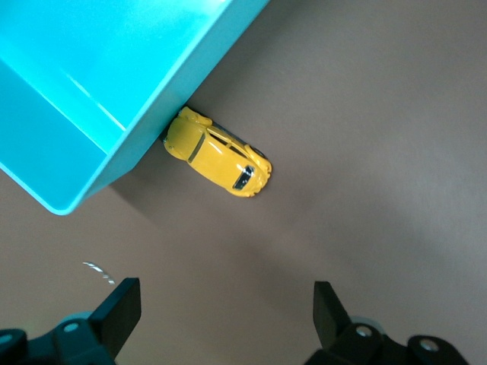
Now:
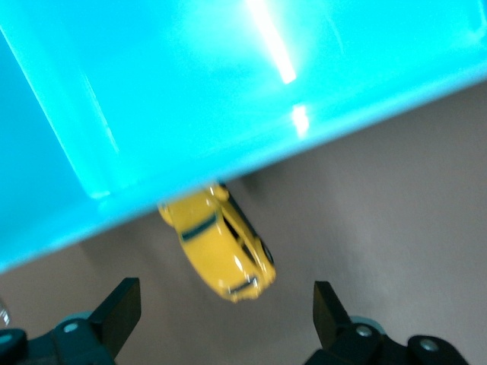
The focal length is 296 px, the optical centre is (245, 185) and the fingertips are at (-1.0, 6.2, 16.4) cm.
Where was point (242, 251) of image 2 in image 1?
[232, 151]
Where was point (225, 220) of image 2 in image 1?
[212, 135]
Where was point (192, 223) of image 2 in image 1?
[192, 148]
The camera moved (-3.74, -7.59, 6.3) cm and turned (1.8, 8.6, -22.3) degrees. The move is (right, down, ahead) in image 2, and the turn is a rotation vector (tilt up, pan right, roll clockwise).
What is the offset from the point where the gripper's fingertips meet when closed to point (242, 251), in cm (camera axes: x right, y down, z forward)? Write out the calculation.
In image 1: (232, 151)
Lens distortion: small
Without the rotation = (232, 151) rotated by (-1.8, -8.6, 22.3) degrees = (200, 149)
Parallax in y = 149 - 251 = -102 px
Pixels from centre = 149 - 185 = -36 px
Depth = (focal length * move down - pixels from centre * move ahead) / parallax = (296 * (-7.59) - (-36) * 6.3) / (-102) = (-2246.64 - (-226.8)) / (-102) = -2019.84 / (-102) = 19.8 cm
Right of the camera = (x - centre x) * depth / focal length = (242 - 245) * 19.8 / 296 = -0.2 cm
Down from the camera = (y - centre y) * depth / focal length = (251 - 185) * 19.8 / 296 = 4.4 cm
From the fingertips = (right, down, depth) - fingertips = (-0.2, 4.4, 19.8) - (-1.0, 6.2, 16.4) = (0.8, -1.8, 3.4) cm
Would the fingertips close on that exact spot? no
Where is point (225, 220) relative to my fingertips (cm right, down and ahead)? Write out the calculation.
In image 1: (212, 135)
Lens distortion: small
Without the rotation = (212, 135) rotated by (-1.8, -8.6, 22.3) degrees = (188, 126)
Parallax in y = 126 - 220 = -94 px
Pixels from centre = 126 - 185 = -59 px
Depth = (focal length * move down - pixels from centre * move ahead) / parallax = (296 * (-7.59) - (-59) * 6.3) / (-94) = (-2246.64 - (-371.7)) / (-94) = -1874.94 / (-94) = 19.9 cm
Right of the camera = (x - centre x) * depth / focal length = (225 - 245) * 19.9 / 296 = -1.3 cm
Down from the camera = (y - centre y) * depth / focal length = (220 - 185) * 19.9 / 296 = 2.4 cm
From the fingertips = (right, down, depth) - fingertips = (-1.3, 2.4, 19.9) - (-1.0, 6.2, 16.4) = (-0.3, -3.8, 3.5) cm
Would the fingertips close on that exact spot? no
